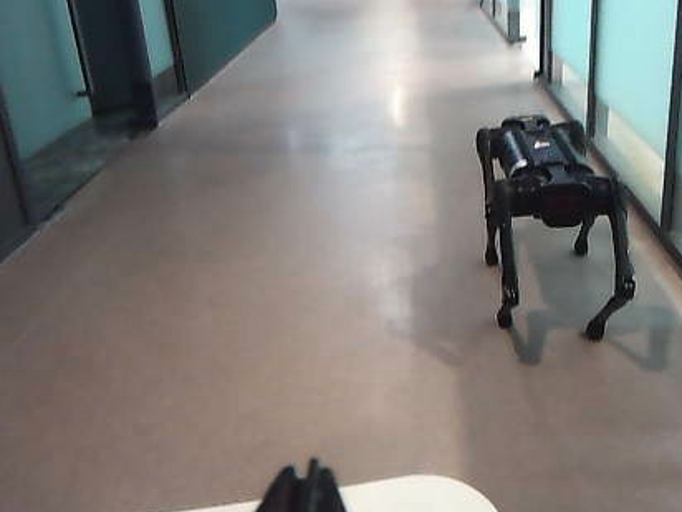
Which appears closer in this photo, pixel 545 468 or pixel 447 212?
pixel 545 468

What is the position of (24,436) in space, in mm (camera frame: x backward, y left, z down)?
(-1737, 697, 395)

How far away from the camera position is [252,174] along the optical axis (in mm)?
3185

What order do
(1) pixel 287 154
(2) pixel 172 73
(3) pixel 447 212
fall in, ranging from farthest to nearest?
(2) pixel 172 73
(1) pixel 287 154
(3) pixel 447 212

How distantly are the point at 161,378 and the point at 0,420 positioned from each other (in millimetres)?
359

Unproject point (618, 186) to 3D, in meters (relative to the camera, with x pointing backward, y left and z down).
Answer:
(-1.695, -0.637, -0.159)

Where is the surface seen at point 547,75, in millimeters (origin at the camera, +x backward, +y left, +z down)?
(-3943, -1106, -968)

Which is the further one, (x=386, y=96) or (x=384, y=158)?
(x=386, y=96)

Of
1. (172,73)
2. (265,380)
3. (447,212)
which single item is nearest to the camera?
(265,380)

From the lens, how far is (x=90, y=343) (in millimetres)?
2075

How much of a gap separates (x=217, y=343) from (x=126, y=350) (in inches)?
9.29

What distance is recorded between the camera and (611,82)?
273.3 centimetres

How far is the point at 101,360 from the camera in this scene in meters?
1.991

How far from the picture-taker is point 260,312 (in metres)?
2.140

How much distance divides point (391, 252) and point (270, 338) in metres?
0.574

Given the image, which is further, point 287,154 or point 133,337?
point 287,154

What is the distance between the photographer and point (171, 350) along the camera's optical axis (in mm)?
2003

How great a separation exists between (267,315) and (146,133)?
6.828 feet

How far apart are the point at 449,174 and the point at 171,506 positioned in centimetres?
186.0

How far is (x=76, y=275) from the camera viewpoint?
2.455 metres

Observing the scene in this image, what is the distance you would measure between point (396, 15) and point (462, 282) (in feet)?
14.629

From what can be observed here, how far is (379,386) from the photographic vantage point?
1767mm

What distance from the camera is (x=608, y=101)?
279.8 centimetres
